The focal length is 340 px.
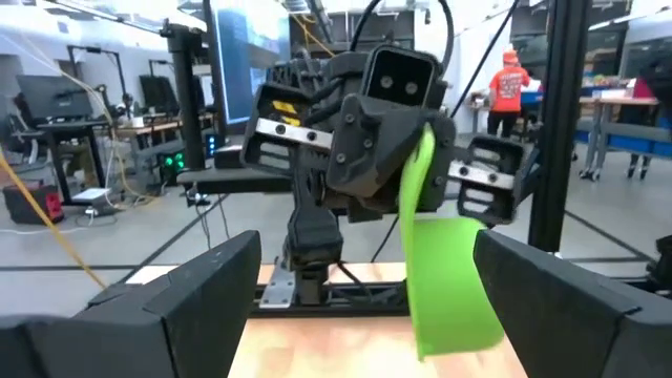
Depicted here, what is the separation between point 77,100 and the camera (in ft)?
12.533

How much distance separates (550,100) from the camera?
0.458 m

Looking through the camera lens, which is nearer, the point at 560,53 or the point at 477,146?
the point at 477,146

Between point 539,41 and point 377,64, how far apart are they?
6.396 m

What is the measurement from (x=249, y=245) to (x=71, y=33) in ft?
19.965

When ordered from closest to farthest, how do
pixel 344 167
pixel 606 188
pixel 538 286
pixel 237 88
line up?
pixel 538 286 < pixel 344 167 < pixel 237 88 < pixel 606 188

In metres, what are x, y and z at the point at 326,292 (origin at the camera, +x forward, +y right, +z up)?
(0.572, -0.021, -0.168)

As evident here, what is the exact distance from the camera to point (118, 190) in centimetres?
420.4

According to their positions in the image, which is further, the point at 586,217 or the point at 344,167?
the point at 586,217

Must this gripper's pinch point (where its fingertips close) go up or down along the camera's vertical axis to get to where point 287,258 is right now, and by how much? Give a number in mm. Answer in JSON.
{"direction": "down", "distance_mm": 90}

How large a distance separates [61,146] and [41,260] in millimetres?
1697

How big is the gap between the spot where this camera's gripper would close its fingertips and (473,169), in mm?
136

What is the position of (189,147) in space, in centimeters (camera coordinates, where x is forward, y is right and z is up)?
(99.2, -43.7, 13.1)

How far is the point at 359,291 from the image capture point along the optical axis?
583 millimetres

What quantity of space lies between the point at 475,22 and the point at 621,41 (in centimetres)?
214.8

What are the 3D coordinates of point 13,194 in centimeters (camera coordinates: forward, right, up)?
(340.0, -329.0, -2.5)

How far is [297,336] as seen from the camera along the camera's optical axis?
51.3 cm

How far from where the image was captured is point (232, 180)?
949 mm

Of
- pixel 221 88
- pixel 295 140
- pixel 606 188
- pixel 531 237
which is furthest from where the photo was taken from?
pixel 606 188

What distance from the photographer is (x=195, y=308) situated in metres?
0.068

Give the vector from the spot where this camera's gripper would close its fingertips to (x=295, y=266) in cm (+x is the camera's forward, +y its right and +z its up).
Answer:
(41.9, -7.7, -9.6)

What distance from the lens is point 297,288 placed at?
1.843 ft

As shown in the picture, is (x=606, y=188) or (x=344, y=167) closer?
(x=344, y=167)

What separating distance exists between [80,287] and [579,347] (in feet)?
9.692

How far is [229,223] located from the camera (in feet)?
10.955

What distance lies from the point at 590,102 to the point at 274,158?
5.047 metres

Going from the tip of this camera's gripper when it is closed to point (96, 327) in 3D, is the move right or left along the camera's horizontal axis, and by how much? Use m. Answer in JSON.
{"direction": "left", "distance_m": 0.042}
